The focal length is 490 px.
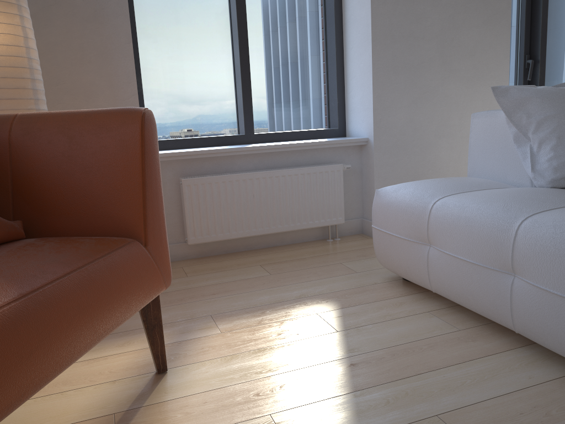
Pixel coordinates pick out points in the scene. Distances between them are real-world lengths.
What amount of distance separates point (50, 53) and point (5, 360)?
5.88 feet

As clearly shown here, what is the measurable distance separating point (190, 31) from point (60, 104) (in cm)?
95

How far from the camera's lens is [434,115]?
9.78 ft

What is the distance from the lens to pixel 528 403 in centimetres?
124

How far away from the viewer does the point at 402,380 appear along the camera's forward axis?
1.38 meters

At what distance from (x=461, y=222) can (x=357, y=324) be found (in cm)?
51

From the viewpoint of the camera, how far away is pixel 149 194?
1.35m

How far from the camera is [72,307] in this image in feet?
3.30

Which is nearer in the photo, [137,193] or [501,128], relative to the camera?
[137,193]

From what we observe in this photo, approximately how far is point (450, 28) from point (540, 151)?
4.34 ft

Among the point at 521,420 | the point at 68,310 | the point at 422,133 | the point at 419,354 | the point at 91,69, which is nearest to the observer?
the point at 68,310

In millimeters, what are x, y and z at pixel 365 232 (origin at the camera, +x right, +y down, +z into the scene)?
(518, 129, 3054)

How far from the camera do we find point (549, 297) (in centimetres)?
135

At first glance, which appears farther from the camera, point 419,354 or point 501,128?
point 501,128

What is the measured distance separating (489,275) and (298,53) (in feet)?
6.67

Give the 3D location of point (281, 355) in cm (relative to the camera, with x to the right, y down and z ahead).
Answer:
(0, 46, 156)

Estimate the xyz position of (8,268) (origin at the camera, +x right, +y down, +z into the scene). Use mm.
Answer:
(-563, 115, 1005)

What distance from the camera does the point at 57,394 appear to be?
1406 millimetres

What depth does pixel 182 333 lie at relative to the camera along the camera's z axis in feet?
5.81

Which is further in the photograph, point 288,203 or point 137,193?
point 288,203

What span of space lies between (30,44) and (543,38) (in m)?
3.44

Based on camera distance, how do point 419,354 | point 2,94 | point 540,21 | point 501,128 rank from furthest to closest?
point 540,21 > point 501,128 > point 2,94 > point 419,354

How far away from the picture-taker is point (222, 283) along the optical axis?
2290 millimetres
